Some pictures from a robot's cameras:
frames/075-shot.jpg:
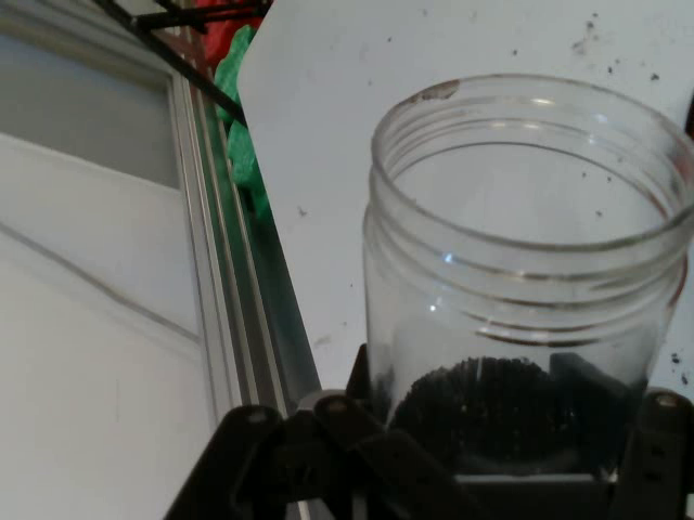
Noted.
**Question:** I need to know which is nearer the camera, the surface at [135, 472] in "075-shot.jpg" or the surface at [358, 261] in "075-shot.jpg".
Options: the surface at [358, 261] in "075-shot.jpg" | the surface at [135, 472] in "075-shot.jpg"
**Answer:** the surface at [358, 261] in "075-shot.jpg"

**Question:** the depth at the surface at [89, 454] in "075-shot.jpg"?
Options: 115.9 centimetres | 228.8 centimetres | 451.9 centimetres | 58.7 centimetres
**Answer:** 58.7 centimetres

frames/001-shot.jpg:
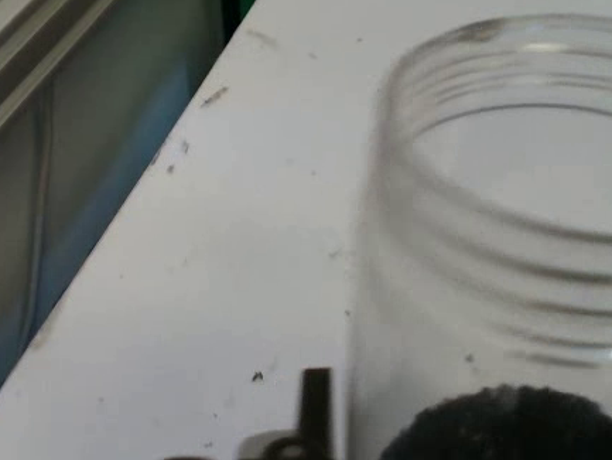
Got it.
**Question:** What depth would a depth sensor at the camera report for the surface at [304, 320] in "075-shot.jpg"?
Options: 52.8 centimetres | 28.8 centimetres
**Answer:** 52.8 centimetres

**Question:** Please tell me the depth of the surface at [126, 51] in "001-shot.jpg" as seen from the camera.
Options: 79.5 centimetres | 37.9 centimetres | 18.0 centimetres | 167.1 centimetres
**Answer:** 79.5 centimetres

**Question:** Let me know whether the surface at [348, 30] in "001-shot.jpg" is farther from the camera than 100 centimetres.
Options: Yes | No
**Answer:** No

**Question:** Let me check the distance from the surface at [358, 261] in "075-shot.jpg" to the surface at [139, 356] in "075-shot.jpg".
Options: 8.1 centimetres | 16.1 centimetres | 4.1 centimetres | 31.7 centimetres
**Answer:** 31.7 centimetres

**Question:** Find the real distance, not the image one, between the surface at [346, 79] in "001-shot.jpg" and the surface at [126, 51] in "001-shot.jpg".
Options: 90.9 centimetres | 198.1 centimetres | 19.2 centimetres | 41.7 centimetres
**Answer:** 41.7 centimetres

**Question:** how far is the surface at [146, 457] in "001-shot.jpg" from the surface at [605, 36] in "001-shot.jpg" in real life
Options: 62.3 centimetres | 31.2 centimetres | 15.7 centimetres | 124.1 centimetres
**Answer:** 31.2 centimetres

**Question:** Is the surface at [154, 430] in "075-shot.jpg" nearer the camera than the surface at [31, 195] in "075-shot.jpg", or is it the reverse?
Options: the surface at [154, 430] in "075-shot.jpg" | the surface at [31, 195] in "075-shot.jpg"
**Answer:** the surface at [154, 430] in "075-shot.jpg"

